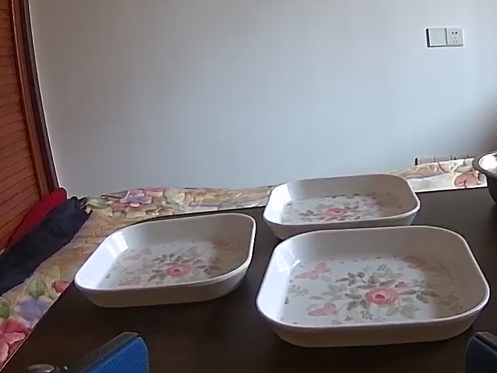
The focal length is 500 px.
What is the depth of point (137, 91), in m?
2.12
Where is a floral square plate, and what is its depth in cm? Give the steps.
Pixel: (373, 285)
Opposite edges: (259, 291), (485, 281)
Apparent span = sqrt((485 - 259)^2 + (291 - 281)^2) = 226 px
Physical span ≈ 15.1 cm
Distance = focal length * physical span / apparent span = 500 * 15.1 / 226 = 33.4 cm
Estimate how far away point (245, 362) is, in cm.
28.6
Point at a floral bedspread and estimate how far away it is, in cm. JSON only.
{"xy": [0, 330], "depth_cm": 69.8}
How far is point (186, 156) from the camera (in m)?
2.24
